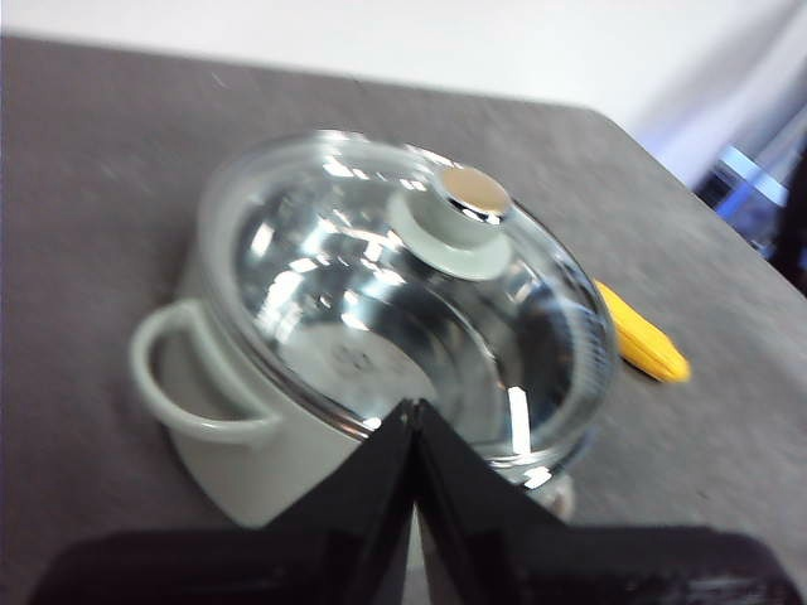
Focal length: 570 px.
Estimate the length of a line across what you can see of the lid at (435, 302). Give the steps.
Real size ~ 23.6 cm
Endpoints: (200, 248), (612, 344)
Size in pixels = sqrt((612 - 200)**2 + (344 - 248)**2) = 423 px
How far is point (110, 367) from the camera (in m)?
0.357
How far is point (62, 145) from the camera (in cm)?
47.4
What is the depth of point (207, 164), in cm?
53.0
